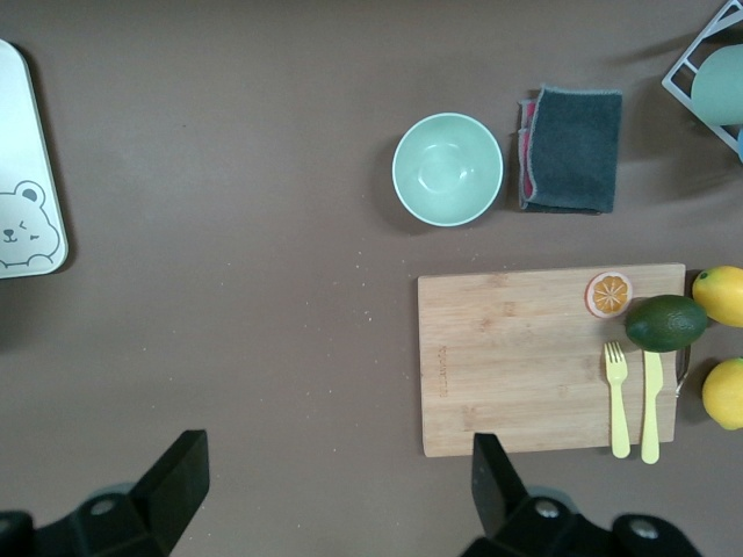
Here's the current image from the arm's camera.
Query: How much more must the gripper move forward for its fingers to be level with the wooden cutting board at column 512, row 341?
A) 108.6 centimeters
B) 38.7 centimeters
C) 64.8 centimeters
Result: B
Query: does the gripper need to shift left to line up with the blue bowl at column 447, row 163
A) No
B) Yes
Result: A
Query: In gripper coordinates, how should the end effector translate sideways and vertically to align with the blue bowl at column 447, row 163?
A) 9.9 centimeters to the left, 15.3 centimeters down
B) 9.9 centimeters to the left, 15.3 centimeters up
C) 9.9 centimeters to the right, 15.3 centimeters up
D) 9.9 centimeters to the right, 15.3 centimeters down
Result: C
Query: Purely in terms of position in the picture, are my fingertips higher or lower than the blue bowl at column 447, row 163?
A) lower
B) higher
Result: A
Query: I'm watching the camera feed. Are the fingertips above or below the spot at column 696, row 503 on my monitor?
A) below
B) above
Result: B
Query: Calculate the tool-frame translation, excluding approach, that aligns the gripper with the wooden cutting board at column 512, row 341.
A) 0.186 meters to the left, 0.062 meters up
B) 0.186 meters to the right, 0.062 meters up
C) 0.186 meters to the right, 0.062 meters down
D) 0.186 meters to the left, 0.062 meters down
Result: C
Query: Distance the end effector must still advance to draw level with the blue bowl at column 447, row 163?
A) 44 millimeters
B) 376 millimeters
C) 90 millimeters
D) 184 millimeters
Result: B
